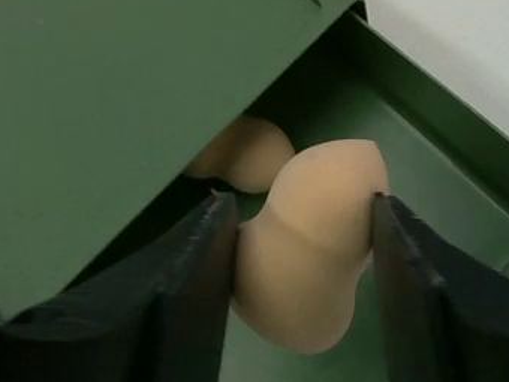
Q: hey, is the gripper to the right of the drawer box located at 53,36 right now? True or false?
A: True
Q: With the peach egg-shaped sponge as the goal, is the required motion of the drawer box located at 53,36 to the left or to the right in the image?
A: Right
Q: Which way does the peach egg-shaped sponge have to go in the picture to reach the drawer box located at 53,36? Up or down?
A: Up
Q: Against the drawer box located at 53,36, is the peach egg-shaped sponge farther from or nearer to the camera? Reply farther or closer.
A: Closer
